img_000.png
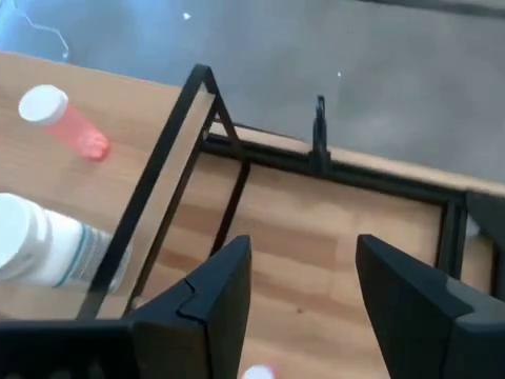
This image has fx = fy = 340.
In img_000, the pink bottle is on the left.
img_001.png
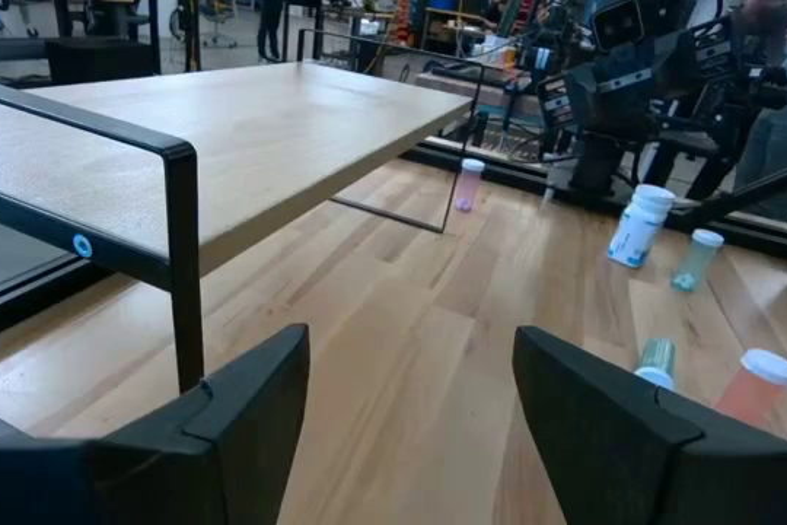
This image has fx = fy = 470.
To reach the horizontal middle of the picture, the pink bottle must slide left.
